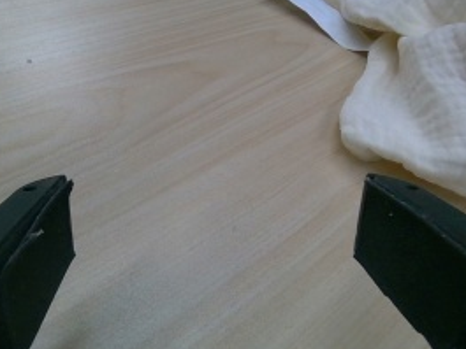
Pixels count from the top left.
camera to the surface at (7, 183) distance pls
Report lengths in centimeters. 14cm
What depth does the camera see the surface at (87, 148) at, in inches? 7in
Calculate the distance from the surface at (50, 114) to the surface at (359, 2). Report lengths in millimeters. 234mm
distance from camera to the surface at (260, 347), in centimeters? 14cm
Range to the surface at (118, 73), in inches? 8in
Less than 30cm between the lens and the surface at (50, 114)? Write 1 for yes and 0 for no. 1
